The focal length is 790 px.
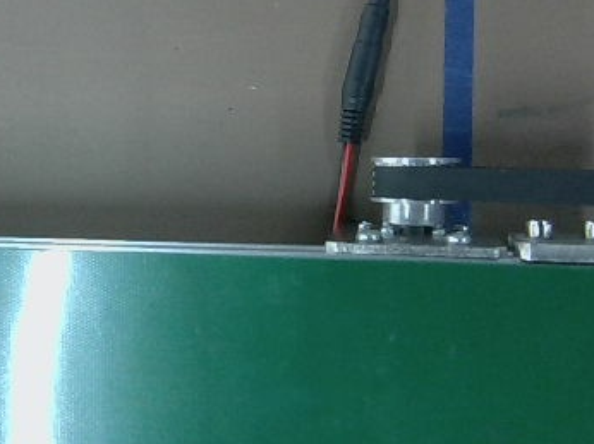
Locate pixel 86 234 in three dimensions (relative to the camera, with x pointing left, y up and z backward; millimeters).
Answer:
(82, -5, -305)

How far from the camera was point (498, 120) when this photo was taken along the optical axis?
0.285m

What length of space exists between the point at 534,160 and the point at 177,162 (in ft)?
0.420

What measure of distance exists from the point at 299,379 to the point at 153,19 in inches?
5.83

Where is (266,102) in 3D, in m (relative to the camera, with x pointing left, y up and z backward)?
(0.011, 0.045, -0.294)

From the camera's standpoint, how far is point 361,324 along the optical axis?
0.762 ft

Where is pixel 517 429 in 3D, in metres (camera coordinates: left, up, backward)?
(-0.060, -0.057, -0.230)

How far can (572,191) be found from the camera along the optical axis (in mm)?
231

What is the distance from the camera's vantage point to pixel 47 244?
0.243m

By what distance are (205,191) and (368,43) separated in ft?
0.264

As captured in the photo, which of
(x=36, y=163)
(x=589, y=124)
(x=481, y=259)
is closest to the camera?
(x=481, y=259)

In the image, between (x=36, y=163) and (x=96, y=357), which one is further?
(x=36, y=163)

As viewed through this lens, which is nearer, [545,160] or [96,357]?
[96,357]

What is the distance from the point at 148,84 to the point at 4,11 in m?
0.068

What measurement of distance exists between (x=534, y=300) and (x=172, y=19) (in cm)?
16.4

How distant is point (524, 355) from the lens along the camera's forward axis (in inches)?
8.97

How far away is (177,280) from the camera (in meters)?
0.238

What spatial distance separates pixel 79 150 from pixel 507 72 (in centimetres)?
16.1

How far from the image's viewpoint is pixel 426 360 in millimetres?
231

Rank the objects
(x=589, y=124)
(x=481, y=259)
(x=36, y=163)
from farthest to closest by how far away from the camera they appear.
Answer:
1. (x=36, y=163)
2. (x=589, y=124)
3. (x=481, y=259)

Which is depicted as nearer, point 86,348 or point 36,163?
point 86,348

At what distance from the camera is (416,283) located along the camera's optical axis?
0.751 feet

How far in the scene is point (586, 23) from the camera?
28.0cm
